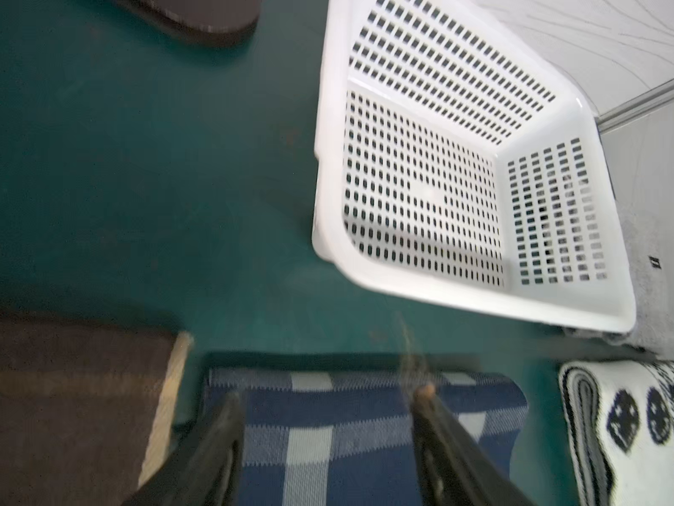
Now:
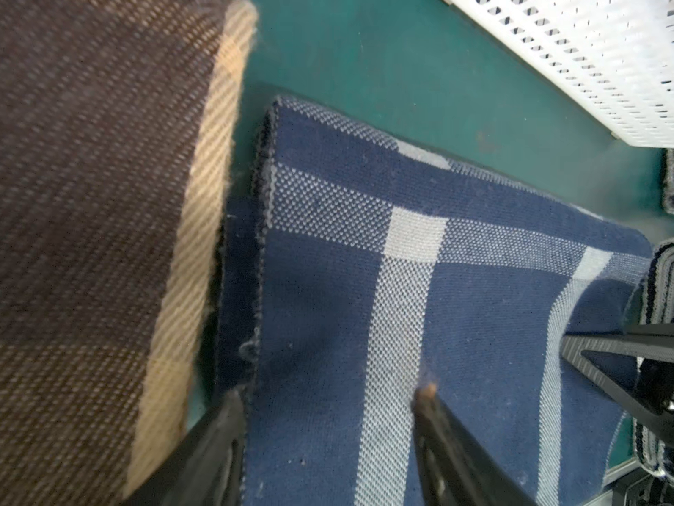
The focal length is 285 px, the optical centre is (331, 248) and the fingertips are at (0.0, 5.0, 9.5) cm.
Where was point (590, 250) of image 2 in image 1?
[463, 416]
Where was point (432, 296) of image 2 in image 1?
[331, 486]
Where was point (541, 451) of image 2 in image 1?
out of view
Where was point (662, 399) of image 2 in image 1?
out of view
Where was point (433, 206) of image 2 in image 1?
[320, 420]
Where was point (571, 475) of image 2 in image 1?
out of view
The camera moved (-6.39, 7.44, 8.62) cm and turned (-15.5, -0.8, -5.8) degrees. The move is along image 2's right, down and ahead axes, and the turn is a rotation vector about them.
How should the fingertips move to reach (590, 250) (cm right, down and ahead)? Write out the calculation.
Match in image 1: (463, 416)
Lens distortion: small
Corrected for the turn = (463, 416) rotated by (15.5, 0.8, 5.8) degrees = (440, 336)
Parallax in x = 440 - 590 = -150 px
Pixels from centre = 440 - 331 = 109 px
Depth = (focal length * move right - pixels from centre * move ahead) / parallax = (285 * (-6.39) - 109 * 8.62) / (-150) = (-1821.15 - 939.58) / (-150) = -2760.73 / (-150) = 18.4 cm
Right of the camera = (x - centre x) * depth / focal length = (590 - 331) * 18.4 / 285 = 16.7 cm
Down from the camera = (y - centre y) * depth / focal length = (250 - 248) * 18.4 / 285 = 0.1 cm
Offset = (right, down, depth) - fingertips = (16.7, 0.1, 18.4) - (0.0, 5.0, 9.5) = (16.7, -4.9, 8.9) cm
If I closed now, would that point be between the fingertips? no
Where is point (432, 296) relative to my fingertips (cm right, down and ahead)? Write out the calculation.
Match in image 1: (331, 486)
Lens distortion: small
Corrected for the turn = (331, 486) rotated by (15.5, 0.8, 5.8) degrees = (318, 376)
Parallax in x = 318 - 432 = -114 px
Pixels from centre = 318 - 331 = -13 px
Depth = (focal length * move right - pixels from centre * move ahead) / parallax = (285 * (-6.39) - (-13) * 8.62) / (-114) = (-1821.15 - (-112.06)) / (-114) = -1709.09 / (-114) = 15.0 cm
Right of the camera ~ 5.4 cm
Down from the camera ~ 2.4 cm
Offset = (right, down, depth) - fingertips = (5.4, 2.4, 15.0) - (0.0, 5.0, 9.5) = (5.4, -2.6, 5.5) cm
If I closed now, would that point be between the fingertips? no
